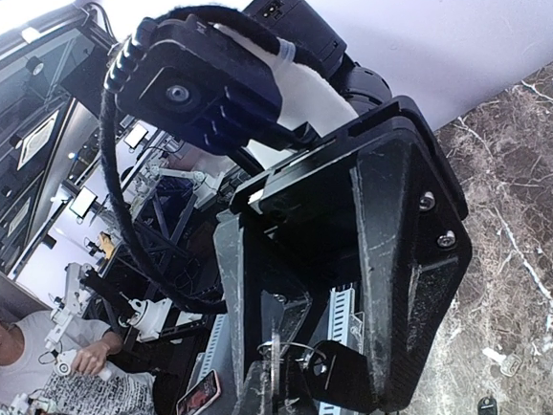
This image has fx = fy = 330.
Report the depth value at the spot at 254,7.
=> 15.8 cm
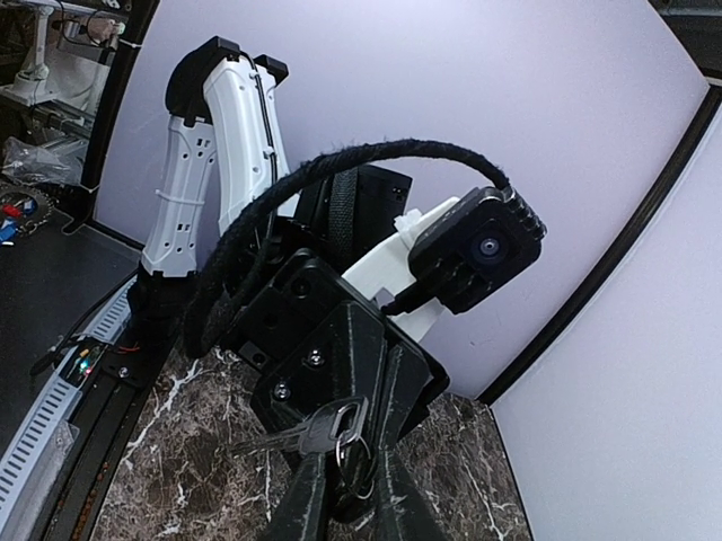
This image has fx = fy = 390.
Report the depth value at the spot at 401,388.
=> 13.8 cm
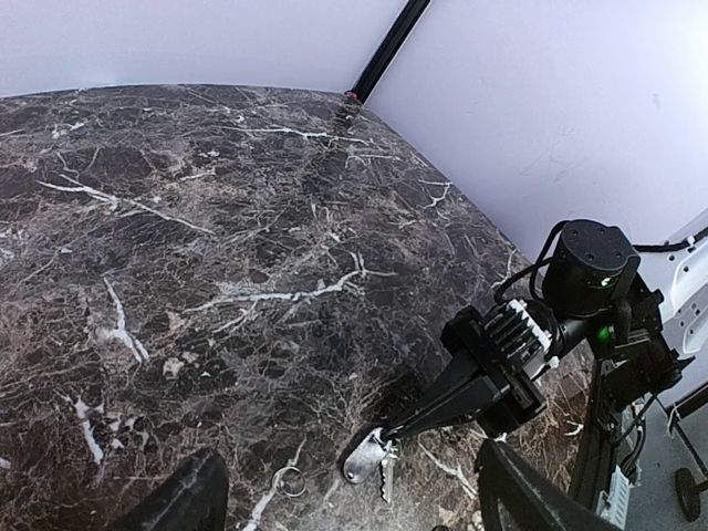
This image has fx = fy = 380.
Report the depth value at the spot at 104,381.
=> 19.0 cm
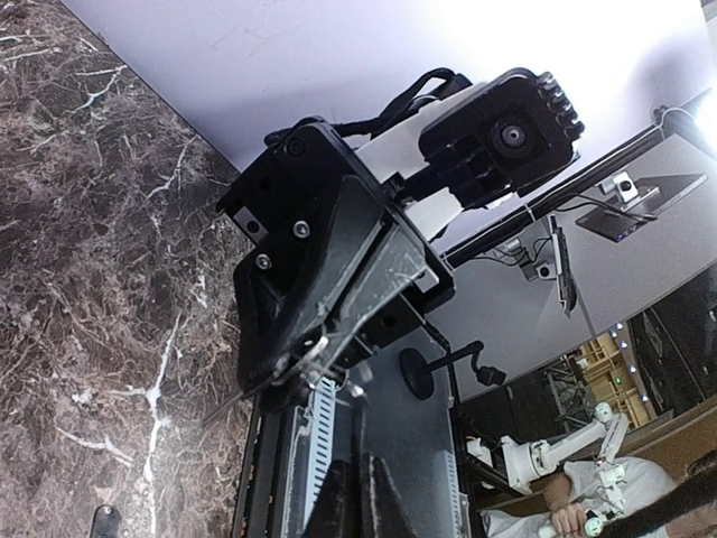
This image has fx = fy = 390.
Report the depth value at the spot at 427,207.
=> 16.3 cm
